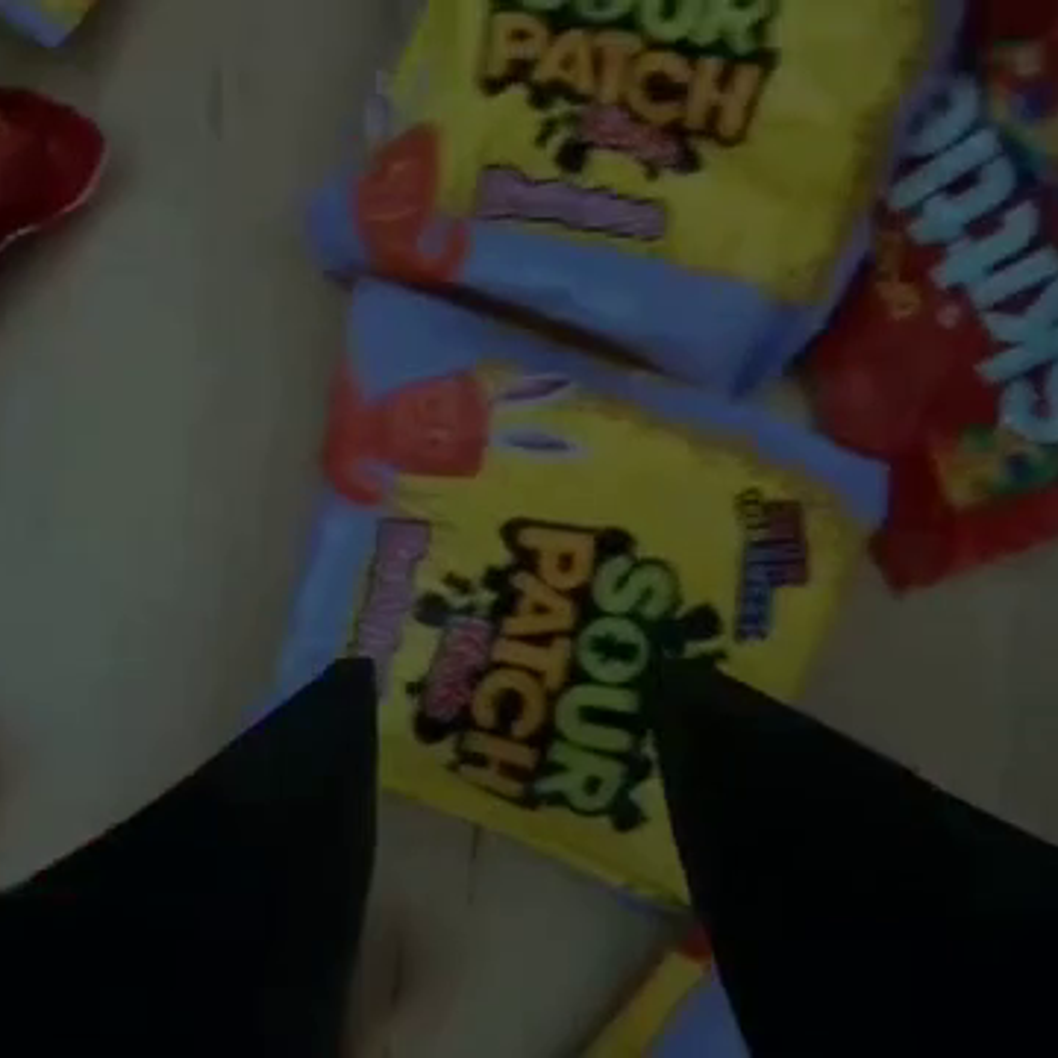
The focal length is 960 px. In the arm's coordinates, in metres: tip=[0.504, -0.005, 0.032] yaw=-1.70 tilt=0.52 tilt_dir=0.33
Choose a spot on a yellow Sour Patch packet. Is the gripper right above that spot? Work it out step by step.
Yellow Sour Patch packet: at (592, 636)
Going straight down, the gripper lands at: (548, 688)
Offset right in the picture ≈ 0.005 m
Offset up in the picture ≈ 0.007 m
Picture right, in the arm's axes = (cos(yaw), sin(yaw)) = (cos(-1.70), sin(-1.70)) = (-0.129, -0.992)
Picture up, in the arm's axes = (-sin(yaw), cos(yaw)) = (0.992, -0.129)
Move = offset right × picture right + offset up × picture up = 0.005 × (-0.129, -0.992) + 0.007 × (0.992, -0.129) = (0.006, -0.006) m
New position = tip + move = (0.504, -0.005) + (0.006, -0.006) = (0.510, -0.011) m
Distance to move = √(0.006² + (-0.006)²) = 0.008 m
Lined up (within 0.02 m)? 0.008 < 0.02, so yes
